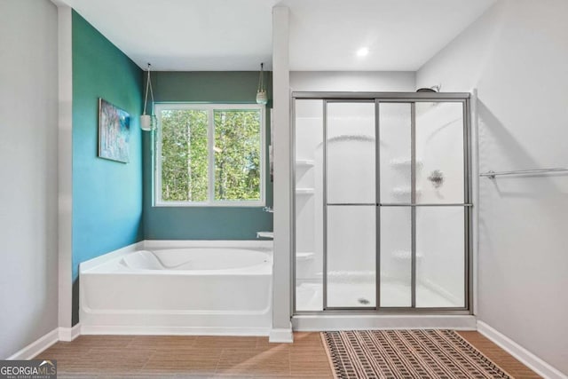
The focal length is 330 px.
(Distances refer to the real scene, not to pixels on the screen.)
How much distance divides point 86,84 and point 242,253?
84.3 inches

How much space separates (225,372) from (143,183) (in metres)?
2.50

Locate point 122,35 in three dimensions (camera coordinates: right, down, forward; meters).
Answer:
(-1.44, -1.37, 2.95)

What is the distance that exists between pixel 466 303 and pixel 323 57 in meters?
2.63

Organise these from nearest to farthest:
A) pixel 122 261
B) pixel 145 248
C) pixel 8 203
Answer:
pixel 8 203, pixel 122 261, pixel 145 248

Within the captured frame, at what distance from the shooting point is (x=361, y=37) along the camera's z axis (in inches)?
118

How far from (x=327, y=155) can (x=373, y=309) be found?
129 centimetres

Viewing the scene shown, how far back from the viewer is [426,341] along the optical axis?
2422mm

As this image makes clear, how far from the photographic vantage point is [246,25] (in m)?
2.76

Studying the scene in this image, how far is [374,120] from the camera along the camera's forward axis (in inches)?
106

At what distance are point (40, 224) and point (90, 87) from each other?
3.86 ft

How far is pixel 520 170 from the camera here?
85.1 inches

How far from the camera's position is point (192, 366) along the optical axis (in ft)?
6.79

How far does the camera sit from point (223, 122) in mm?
3914

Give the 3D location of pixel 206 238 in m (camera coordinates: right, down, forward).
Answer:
(-0.89, 0.56, 3.81)

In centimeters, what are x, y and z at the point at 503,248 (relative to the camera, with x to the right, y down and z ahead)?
(155, 41, 234)

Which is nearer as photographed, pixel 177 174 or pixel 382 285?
pixel 382 285

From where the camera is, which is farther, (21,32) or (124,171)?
(124,171)

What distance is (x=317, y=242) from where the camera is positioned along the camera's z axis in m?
2.75

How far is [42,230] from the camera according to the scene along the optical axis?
7.55ft

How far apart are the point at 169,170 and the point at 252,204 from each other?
1052 mm

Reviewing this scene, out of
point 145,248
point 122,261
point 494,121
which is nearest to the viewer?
point 494,121

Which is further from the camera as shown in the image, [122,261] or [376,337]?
[122,261]
